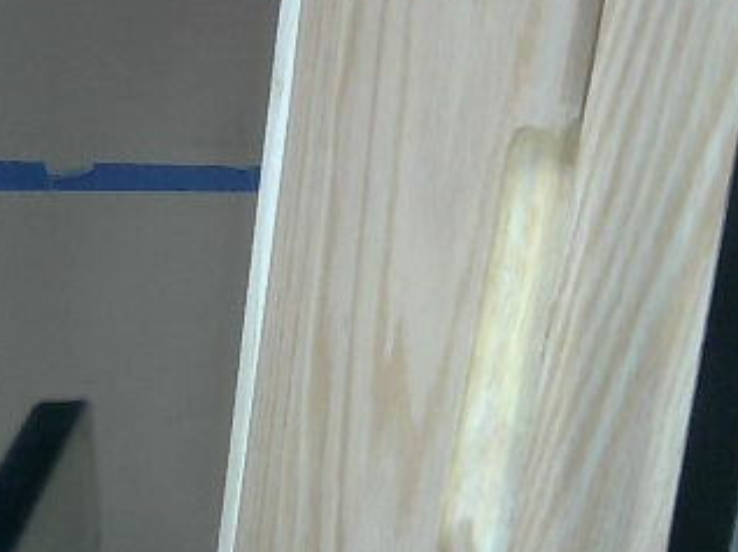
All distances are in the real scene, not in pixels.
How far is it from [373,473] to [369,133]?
99mm

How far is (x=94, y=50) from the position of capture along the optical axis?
1.154 feet

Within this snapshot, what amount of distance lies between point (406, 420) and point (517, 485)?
0.054 meters

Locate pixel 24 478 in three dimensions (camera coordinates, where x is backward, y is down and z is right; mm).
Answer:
(-125, 23, -39)

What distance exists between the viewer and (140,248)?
1.257 ft

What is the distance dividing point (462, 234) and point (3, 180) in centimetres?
16.5

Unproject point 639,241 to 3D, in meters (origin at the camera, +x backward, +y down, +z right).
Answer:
(-0.219, -0.007, 0.054)

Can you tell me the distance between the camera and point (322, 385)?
1.158 feet

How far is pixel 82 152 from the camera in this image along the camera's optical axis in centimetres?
36.2

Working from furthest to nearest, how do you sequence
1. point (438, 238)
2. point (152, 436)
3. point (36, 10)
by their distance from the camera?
point (152, 436), point (36, 10), point (438, 238)

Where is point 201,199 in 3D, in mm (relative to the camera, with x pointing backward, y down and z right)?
(-389, -28, -60)

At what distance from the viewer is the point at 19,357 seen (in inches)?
14.79

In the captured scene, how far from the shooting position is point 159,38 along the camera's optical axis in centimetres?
36.1

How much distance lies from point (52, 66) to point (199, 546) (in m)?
0.198

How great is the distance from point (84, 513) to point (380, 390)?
0.178m

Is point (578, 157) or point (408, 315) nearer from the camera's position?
point (578, 157)

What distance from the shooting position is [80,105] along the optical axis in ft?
1.168

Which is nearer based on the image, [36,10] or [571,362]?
[571,362]

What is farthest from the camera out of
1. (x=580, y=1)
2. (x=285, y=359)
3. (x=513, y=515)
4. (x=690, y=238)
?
(x=285, y=359)

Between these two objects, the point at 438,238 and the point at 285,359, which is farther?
the point at 285,359

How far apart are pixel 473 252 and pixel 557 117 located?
45 mm

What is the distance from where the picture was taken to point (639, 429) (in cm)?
22.0

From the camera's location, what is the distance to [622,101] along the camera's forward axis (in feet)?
0.725
